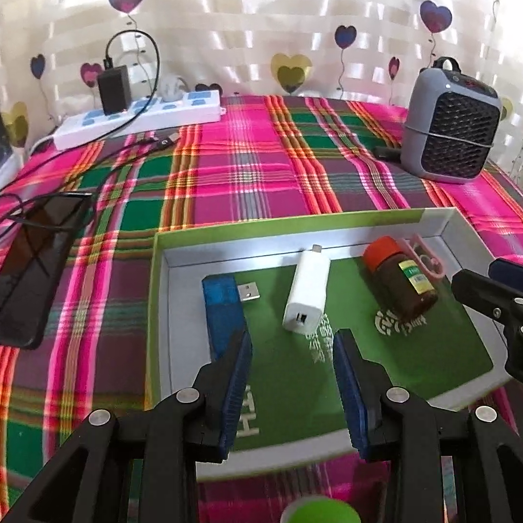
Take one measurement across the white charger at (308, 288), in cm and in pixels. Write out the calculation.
Physical size ≈ 1.9 cm
Edges: (291, 284), (325, 293)
Size in pixels = √((325 - 291)² + (293 - 284)²) = 35 px
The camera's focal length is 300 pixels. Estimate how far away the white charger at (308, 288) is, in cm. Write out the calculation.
Depth = focal length · physical size / size in pixels = 300 · 1.9 / 35 = 16.3 cm
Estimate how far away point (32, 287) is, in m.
0.17
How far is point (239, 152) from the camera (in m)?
0.32
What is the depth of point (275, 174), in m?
0.29
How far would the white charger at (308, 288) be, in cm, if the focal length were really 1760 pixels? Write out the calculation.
Depth = focal length · physical size / size in pixels = 1760 · 1.9 / 35 = 95.5 cm
